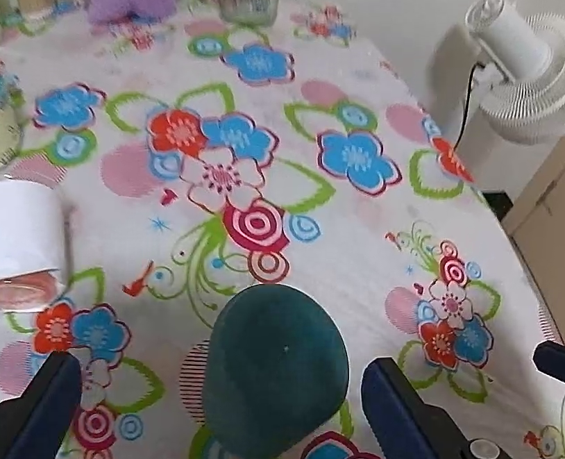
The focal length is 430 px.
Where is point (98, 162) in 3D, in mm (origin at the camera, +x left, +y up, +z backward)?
(156, 58, -337)

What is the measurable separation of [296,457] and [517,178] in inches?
53.91

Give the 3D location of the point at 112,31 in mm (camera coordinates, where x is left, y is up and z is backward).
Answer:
(211, 260, -477)

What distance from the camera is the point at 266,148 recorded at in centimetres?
38.0

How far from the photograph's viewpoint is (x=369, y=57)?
521mm

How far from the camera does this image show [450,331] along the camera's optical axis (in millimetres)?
297

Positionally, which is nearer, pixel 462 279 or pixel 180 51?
pixel 462 279

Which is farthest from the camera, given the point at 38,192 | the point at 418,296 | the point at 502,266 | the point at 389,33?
the point at 389,33

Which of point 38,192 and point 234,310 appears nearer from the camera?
point 234,310

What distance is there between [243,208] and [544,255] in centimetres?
129.0

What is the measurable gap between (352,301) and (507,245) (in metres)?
0.18

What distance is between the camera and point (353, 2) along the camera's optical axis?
0.68 meters

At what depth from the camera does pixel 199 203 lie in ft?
1.08

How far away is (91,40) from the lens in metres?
0.46

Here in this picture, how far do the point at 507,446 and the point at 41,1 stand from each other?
2.394 feet

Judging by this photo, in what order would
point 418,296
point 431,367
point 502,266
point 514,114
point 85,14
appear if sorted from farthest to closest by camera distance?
point 514,114, point 85,14, point 502,266, point 418,296, point 431,367

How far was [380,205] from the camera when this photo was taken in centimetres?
36.1

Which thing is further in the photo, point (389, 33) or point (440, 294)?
point (389, 33)

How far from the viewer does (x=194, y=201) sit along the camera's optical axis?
1.079 feet

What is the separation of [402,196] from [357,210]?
53 millimetres

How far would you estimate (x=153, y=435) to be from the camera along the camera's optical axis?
0.724 ft

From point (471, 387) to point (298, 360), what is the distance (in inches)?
7.41

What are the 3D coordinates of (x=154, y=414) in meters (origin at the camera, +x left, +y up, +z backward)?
(0.074, -0.110, -0.228)
